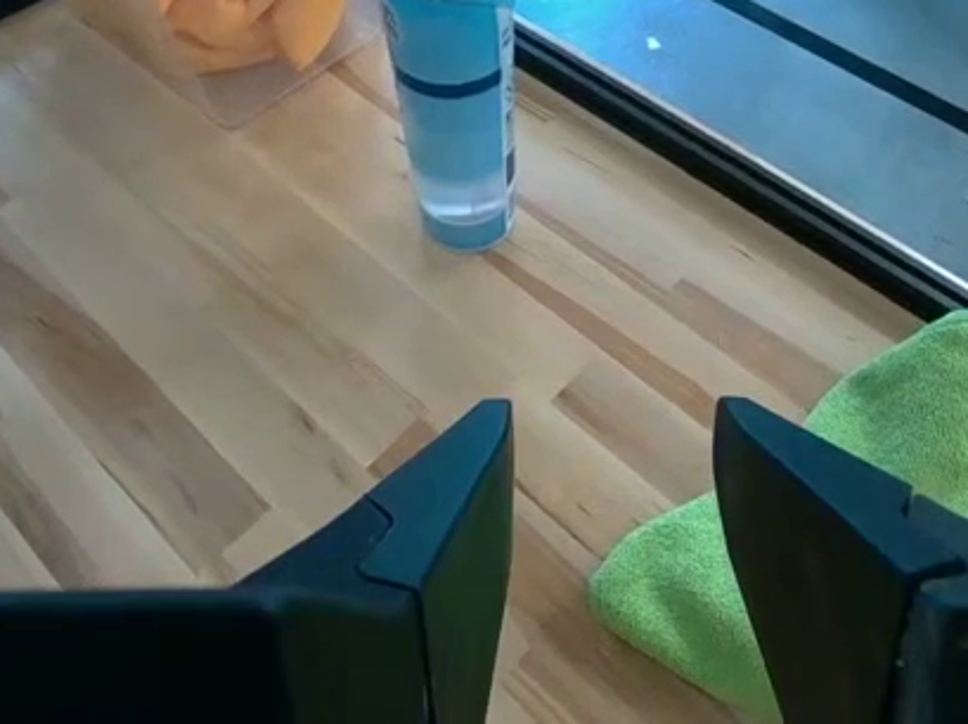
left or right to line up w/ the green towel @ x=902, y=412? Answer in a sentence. Relative to the gripper, the green towel @ x=902, y=412 is on the right.
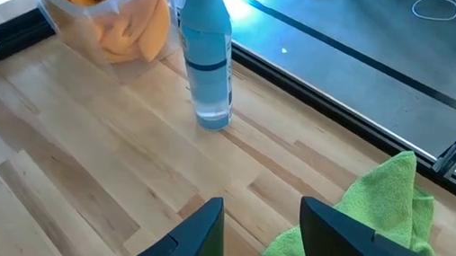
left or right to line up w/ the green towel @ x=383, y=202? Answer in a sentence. Relative to the gripper, the green towel @ x=383, y=202 is on the right.
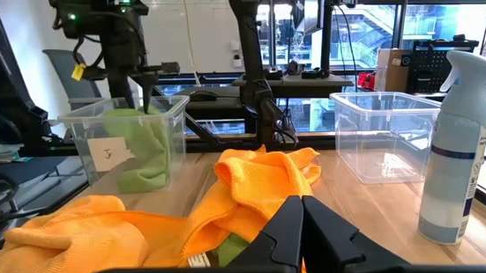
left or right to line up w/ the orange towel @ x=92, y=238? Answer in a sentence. Relative to the gripper, the orange towel @ x=92, y=238 is on the left.
